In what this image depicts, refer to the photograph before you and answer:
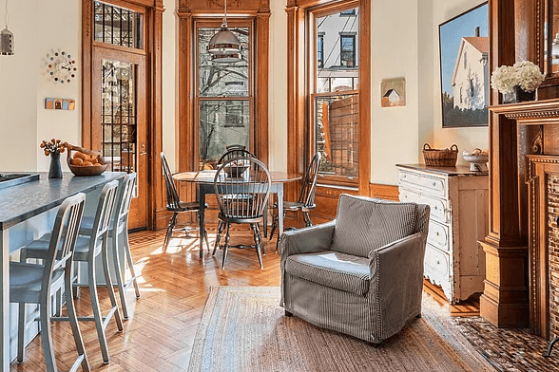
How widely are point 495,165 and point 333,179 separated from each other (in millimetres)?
2739

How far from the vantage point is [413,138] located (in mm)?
4924

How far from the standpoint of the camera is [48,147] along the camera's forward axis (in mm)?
3285

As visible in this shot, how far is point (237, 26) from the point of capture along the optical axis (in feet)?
20.5

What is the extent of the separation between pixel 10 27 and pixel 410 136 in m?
3.94

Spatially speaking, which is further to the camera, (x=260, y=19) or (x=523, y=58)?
(x=260, y=19)

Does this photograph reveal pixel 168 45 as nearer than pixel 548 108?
No

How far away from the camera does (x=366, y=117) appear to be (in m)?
5.51

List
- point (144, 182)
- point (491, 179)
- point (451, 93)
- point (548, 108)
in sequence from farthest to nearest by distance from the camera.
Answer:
point (144, 182) → point (451, 93) → point (491, 179) → point (548, 108)

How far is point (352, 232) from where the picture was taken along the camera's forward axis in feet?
11.6

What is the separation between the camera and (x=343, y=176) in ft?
19.5

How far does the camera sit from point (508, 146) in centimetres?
335

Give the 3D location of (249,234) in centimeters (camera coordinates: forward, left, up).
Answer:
(598, 37, -54)

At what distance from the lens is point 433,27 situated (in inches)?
190

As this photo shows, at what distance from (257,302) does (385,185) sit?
7.12 ft

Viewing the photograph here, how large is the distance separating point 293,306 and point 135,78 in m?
3.60

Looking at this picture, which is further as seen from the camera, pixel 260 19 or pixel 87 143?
pixel 260 19

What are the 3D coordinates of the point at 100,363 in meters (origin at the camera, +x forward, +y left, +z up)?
(2.67, 0.94, -0.92)

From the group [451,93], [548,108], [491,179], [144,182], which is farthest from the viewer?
[144,182]

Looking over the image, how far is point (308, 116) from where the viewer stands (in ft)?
19.9

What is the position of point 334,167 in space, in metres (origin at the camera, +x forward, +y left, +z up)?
(6.03, -0.60, 0.24)

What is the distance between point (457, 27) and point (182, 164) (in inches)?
137

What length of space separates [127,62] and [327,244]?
343 cm
